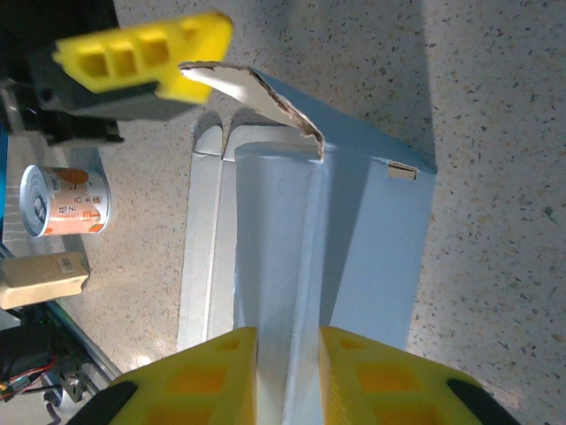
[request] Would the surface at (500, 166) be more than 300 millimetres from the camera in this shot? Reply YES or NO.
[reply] NO
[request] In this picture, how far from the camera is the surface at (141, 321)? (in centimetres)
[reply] 35.8
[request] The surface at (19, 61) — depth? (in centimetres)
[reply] 13.3
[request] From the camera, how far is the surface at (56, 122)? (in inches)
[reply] 6.2
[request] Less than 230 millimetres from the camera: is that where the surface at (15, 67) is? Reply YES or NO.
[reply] YES
